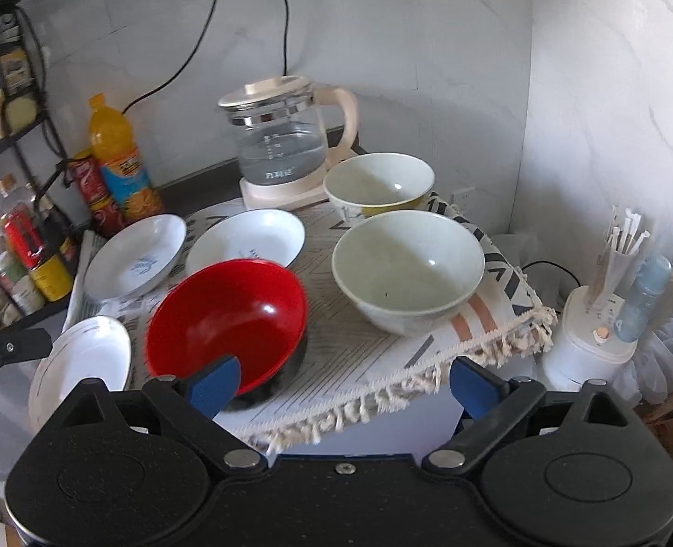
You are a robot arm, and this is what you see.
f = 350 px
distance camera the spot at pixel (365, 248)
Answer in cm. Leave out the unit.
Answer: 38.9
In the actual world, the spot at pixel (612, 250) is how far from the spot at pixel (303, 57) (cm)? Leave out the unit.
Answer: 70.0
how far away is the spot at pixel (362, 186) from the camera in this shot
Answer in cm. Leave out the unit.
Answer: 52.0
